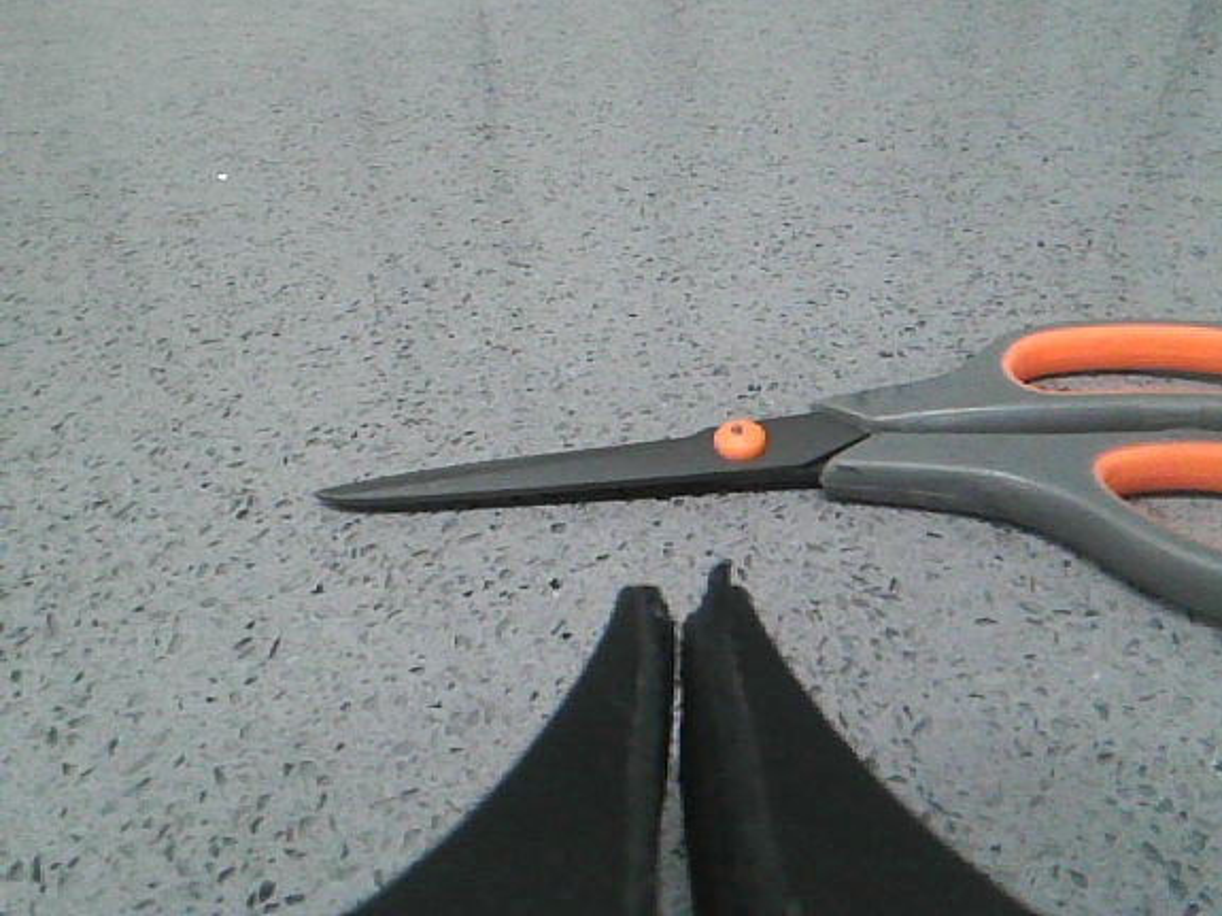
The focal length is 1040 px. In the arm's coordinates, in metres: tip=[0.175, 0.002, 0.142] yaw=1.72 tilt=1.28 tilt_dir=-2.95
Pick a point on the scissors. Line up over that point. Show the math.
Scissors: at (974, 438)
Spot straight below the gripper: (705, 852)
Error right in the picture ~ 0.052 m
Error up in the picture ~ 0.075 m
Picture right, in the arm's axes = (cos(yaw), sin(yaw)) = (cos(1.72), sin(1.72)) = (-0.149, 0.989)
Picture up, in the arm's axes = (-sin(yaw), cos(yaw)) = (-0.989, -0.149)
Move = error right * picture right + error up * picture up = 0.052 * (-0.149, 0.989) + 0.075 * (-0.989, -0.149) = (-0.082, 0.040) m
Target = tip + move = (0.175, 0.002) + (-0.082, 0.040) = (0.093, 0.042) m
Length of the move = sqrt((-0.082)**2 + 0.040**2) = 0.091 m
Lined up before the move (within 0.02 m)? 0.091 >= 0.02, so no
